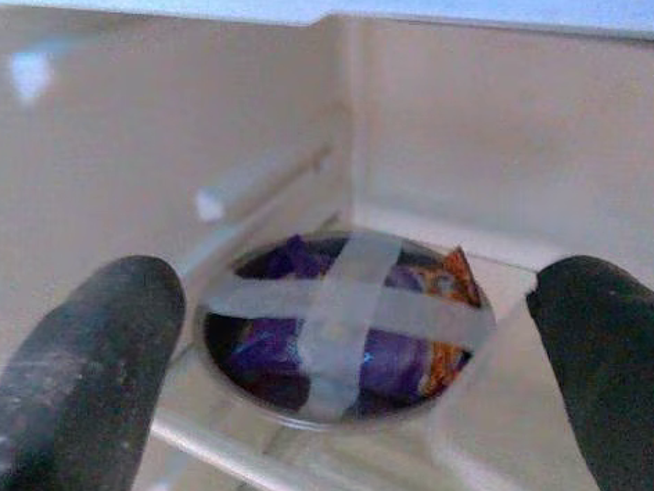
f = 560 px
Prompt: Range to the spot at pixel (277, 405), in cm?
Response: 26.3 centimeters

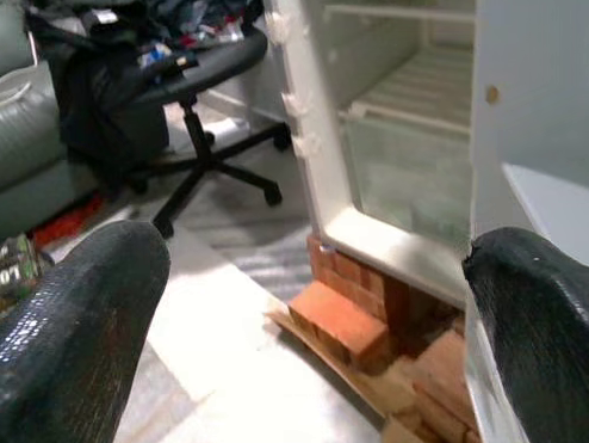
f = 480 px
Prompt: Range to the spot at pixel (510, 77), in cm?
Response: 35.4 centimeters

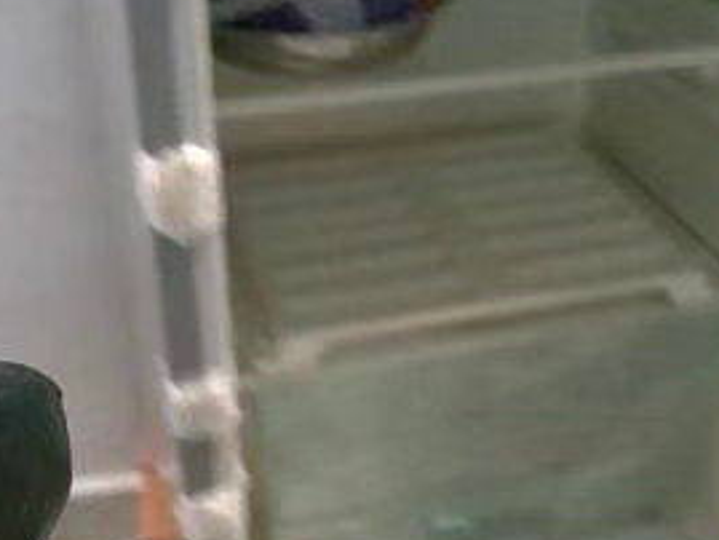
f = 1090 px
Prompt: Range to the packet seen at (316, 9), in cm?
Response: 62.2 centimeters

